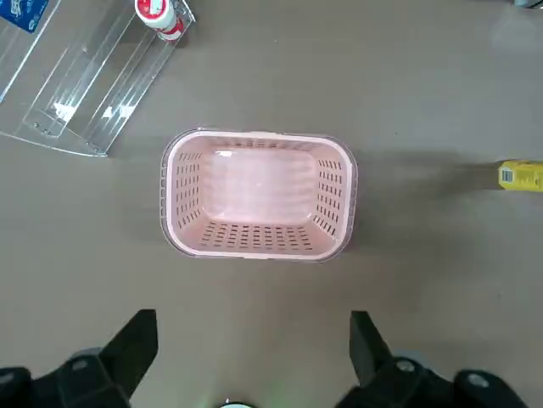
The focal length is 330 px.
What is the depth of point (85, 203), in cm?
66.7
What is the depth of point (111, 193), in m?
0.667
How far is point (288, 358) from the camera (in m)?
0.751
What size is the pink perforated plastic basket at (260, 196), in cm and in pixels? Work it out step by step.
Physical size ≈ 30.3 cm
Edge pixels: (160, 190), (356, 201)
Size in the image = √((356 - 160)² + (201 - 190)²) = 196 px
